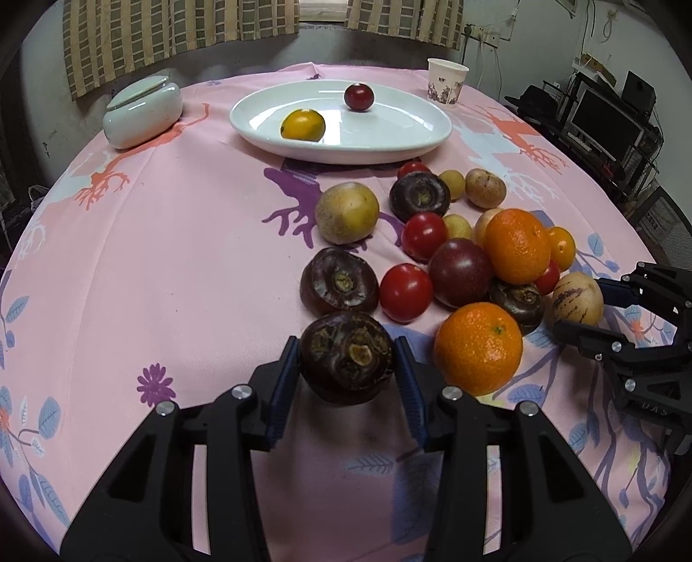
**Question:** closer to camera: the point at (475, 93) or the point at (353, 438)?
**Answer:** point at (353, 438)

**Question:** Given the point at (498, 108) and the point at (335, 196), return the one closer to the camera.
**Answer:** point at (335, 196)

**Question:** How far is the point at (361, 336) from the point at (335, 196)? [mm] Roughly is fine. Number only.
**Answer:** 88

**Question:** How much distance separates the camera from the point at (309, 448)? [mm] Roughly is fine. Number only.
**Answer:** 101

**Question:** What is the distance between the camera and the point at (153, 244)? [mm] Roughly is fine. Number only.
**Answer:** 160

